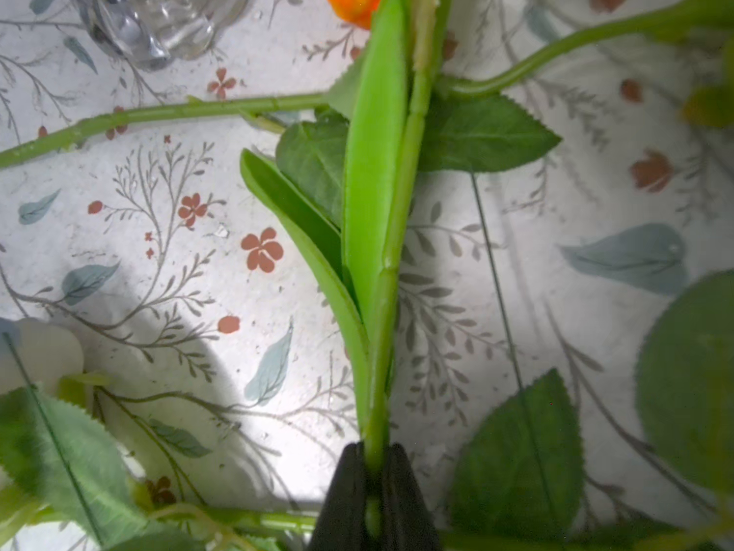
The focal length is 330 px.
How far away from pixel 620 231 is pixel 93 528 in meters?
0.177

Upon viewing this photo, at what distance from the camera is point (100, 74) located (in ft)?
0.498

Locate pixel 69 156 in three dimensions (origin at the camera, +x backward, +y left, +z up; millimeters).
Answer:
(-152, 133, 50)

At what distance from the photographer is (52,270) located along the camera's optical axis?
0.149 meters

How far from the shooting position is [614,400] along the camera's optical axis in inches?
3.59

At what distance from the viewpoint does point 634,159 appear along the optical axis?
3.72 inches

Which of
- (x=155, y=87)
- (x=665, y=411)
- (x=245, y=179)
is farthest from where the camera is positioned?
(x=155, y=87)

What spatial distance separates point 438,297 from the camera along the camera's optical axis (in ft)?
0.348

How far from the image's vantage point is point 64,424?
0.338 ft

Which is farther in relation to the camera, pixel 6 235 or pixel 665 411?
pixel 6 235

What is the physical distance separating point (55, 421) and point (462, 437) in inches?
4.88

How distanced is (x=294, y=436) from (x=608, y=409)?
0.097 m

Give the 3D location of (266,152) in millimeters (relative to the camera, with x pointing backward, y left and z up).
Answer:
(-126, 38, 44)

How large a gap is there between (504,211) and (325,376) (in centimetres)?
7.8

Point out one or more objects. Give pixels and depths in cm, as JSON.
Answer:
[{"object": "small orange bud flower", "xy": [359, 5], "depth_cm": 11.2}]

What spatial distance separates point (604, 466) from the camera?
9.1 centimetres

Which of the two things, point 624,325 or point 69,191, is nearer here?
point 624,325

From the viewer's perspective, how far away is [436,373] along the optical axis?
10.5 cm
